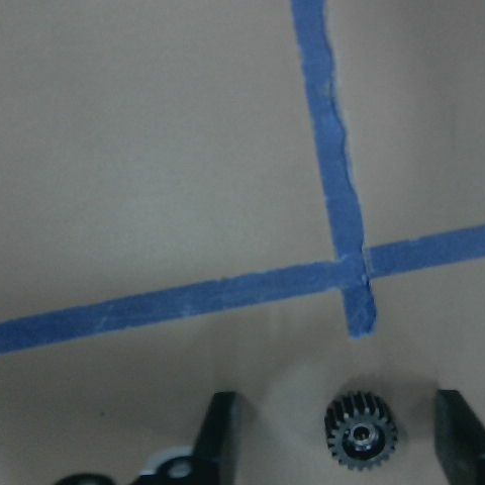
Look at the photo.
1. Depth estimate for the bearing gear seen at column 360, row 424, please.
Roughly 0.145 meters from the viewpoint.
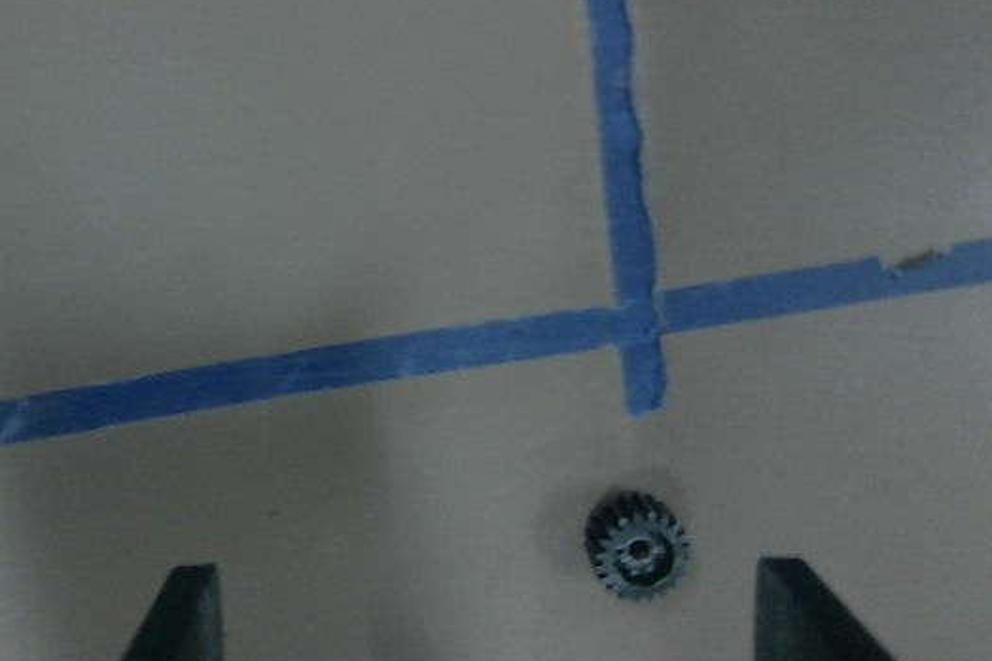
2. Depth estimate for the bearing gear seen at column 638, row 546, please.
Roughly 0.198 meters from the viewpoint.
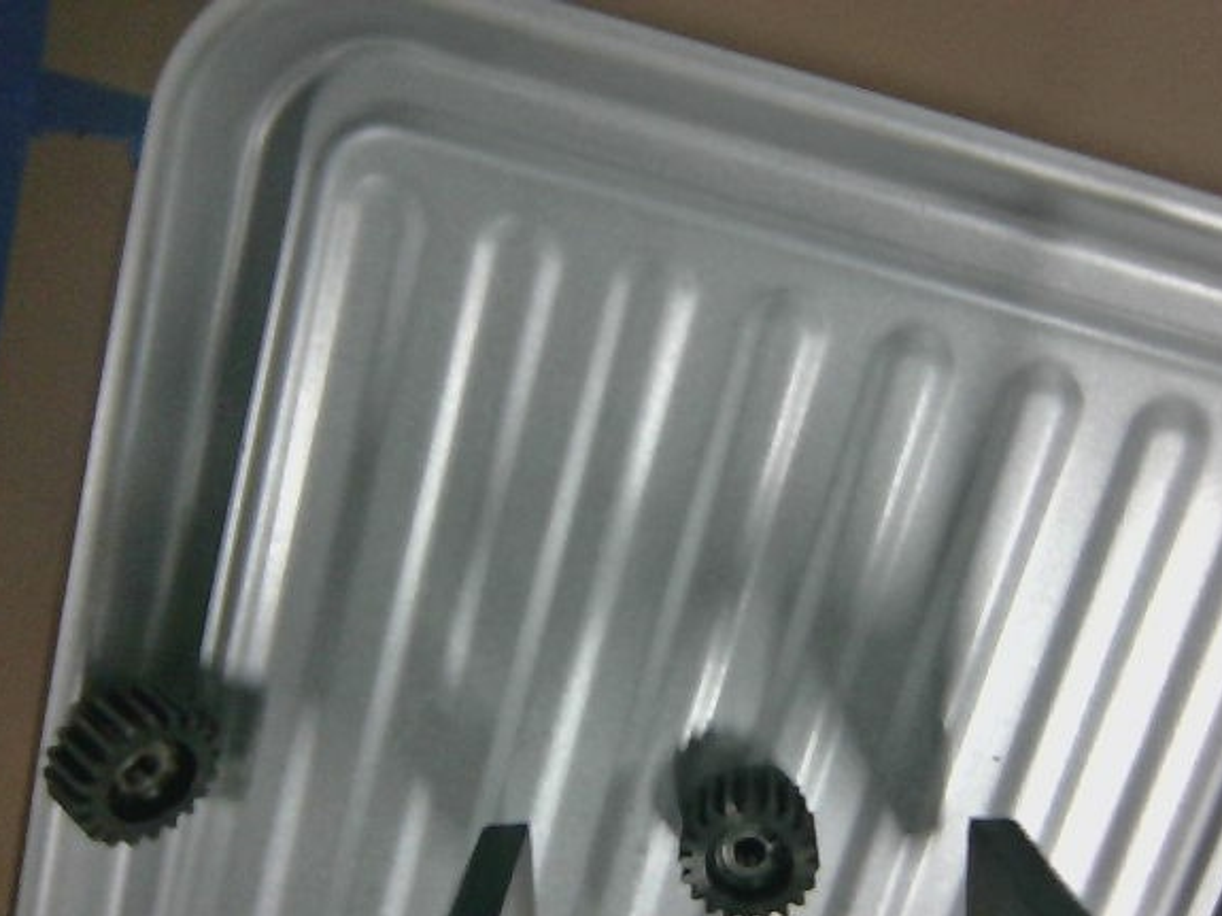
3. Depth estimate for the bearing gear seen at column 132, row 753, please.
Roughly 0.142 meters from the viewpoint.
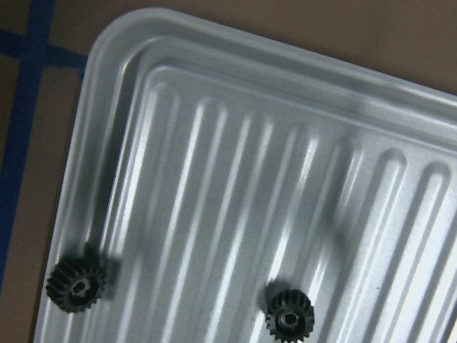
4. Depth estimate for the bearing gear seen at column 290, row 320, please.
Roughly 0.182 meters from the viewpoint.
